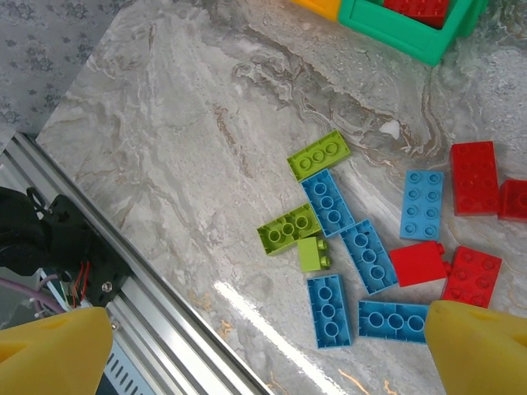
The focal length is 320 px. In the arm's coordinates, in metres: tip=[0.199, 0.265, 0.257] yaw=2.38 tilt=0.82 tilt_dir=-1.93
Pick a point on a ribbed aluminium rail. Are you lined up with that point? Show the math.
Ribbed aluminium rail: pixel (165, 305)
Where the gripper would land, going straight down: (362, 301)
Offset right in the picture: about -0.236 m
Offset up in the picture: about -0.003 m
Picture right, in the arm's axes = (cos(yaw), sin(yaw)) = (cos(2.38), sin(2.38)) = (-0.724, 0.690)
Picture up, in the arm's axes = (-sin(yaw), cos(yaw)) = (-0.690, -0.724)
Move = offset right * picture right + offset up * picture up = -0.236 * (-0.724, 0.690) + (-0.003) * (-0.690, -0.724) = (0.173, -0.161) m
New position = tip + move = (0.199, 0.265) + (0.173, -0.161) = (0.372, 0.104) m
Length of the move = sqrt(0.173^2 + (-0.161)^2) = 0.236 m
Lined up (within 0.02 m)? 0.236 >= 0.02, so no
